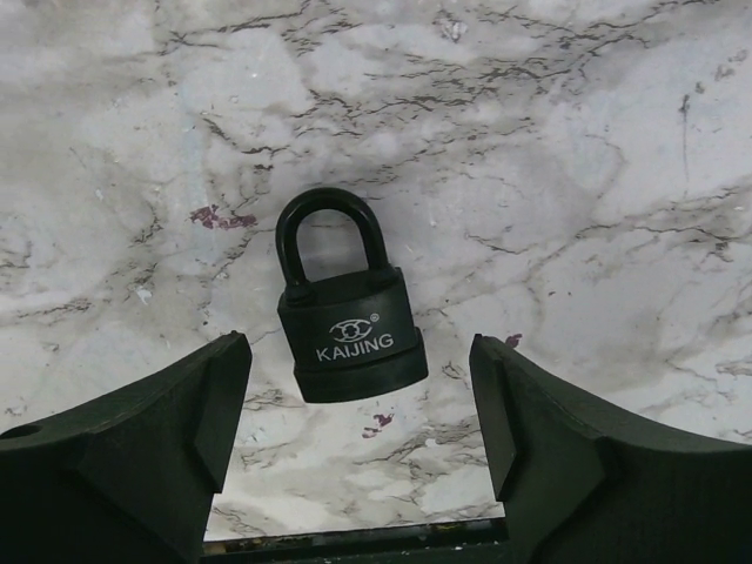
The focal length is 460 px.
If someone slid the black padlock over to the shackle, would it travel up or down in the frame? up
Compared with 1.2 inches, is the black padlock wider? yes
